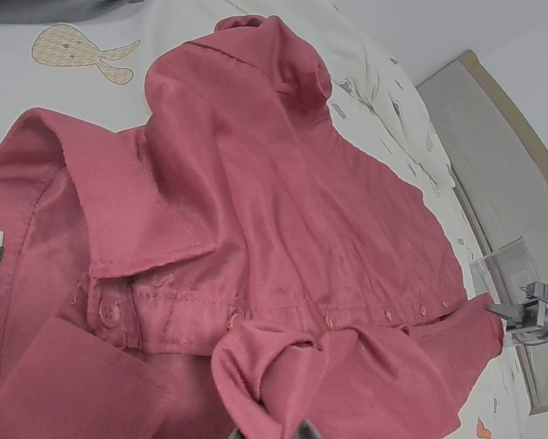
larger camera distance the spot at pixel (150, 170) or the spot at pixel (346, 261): the spot at pixel (346, 261)
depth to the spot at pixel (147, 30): 232 millimeters
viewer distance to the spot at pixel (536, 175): 870 millimeters
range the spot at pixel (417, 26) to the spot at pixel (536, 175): 736 millimeters
